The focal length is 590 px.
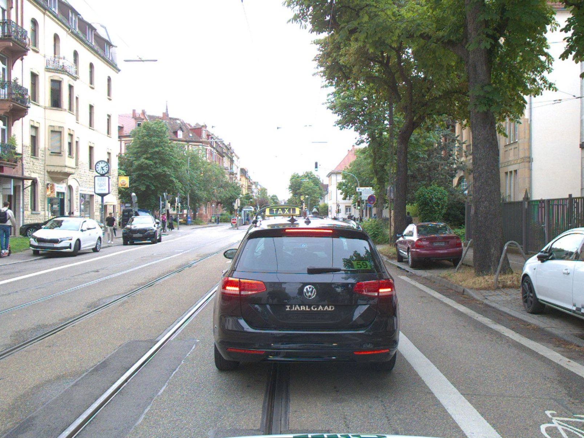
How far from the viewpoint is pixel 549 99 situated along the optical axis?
121ft

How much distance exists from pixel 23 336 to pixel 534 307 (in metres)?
7.83

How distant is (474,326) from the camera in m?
8.73

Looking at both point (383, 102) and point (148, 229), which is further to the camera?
point (148, 229)

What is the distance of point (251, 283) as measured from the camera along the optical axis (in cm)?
505

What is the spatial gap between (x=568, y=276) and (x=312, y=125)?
66.8ft

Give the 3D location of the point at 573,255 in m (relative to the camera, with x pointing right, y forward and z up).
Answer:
(4.38, 9.06, -0.54)

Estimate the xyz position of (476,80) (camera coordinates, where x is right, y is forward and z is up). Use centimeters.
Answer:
(432, 1370, 311)

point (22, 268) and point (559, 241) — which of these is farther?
point (22, 268)

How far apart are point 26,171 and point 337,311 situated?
3844 centimetres

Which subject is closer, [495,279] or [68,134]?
[495,279]

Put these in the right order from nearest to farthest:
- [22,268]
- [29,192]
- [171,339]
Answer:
[171,339]
[22,268]
[29,192]

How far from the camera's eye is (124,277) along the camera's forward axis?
598 inches

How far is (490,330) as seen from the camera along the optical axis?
849 centimetres

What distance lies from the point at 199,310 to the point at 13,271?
33.6 ft

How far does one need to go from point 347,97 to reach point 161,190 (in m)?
47.9

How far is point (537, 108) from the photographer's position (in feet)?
121

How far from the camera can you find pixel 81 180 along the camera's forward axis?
49192 millimetres

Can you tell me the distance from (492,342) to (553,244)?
8.46ft

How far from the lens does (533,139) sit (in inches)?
1452

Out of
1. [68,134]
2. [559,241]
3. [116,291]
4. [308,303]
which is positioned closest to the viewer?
[308,303]

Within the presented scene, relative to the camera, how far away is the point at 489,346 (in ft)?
24.0

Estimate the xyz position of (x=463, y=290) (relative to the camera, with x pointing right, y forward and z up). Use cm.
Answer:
(376, 1289, -150)
